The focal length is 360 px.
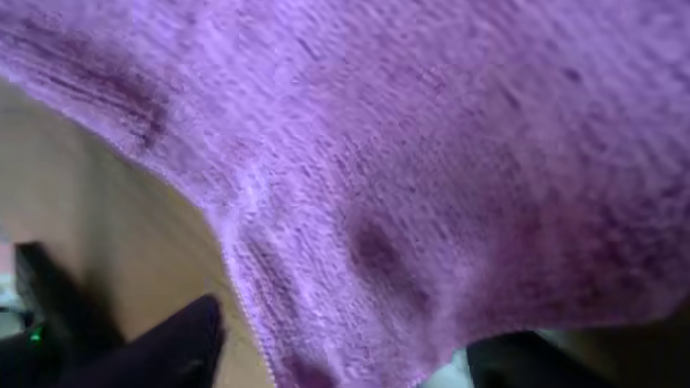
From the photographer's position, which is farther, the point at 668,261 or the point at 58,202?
the point at 58,202

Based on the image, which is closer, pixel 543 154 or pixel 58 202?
pixel 543 154

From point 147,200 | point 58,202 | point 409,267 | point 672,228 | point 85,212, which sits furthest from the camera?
point 58,202

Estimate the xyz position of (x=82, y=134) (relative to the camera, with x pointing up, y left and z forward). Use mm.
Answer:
(48, 211, 284)

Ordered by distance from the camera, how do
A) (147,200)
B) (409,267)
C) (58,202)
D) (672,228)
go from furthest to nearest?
(58,202)
(147,200)
(409,267)
(672,228)

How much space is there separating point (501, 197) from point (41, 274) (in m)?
0.43

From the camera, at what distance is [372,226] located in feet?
0.36

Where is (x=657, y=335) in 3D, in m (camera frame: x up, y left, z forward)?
(-0.029, -0.063, 0.073)

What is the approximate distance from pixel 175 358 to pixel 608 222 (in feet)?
0.29

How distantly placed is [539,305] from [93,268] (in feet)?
1.09

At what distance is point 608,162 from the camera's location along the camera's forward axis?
70 mm

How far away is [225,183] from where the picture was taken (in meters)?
0.15

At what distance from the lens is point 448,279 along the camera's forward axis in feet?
0.31

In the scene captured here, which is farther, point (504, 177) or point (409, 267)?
point (409, 267)

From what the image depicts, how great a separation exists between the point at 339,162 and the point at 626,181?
0.07m

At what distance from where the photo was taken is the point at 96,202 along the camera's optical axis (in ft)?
0.90

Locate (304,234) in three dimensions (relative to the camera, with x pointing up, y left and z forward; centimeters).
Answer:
(-1.4, 1.4, 12.7)

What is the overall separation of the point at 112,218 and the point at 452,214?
256 millimetres

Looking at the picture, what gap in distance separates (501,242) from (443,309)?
0.99 inches

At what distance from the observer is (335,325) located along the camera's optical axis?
0.403 ft

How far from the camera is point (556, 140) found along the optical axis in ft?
0.25

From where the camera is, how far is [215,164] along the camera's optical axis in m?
0.15

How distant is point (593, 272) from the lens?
0.244 feet
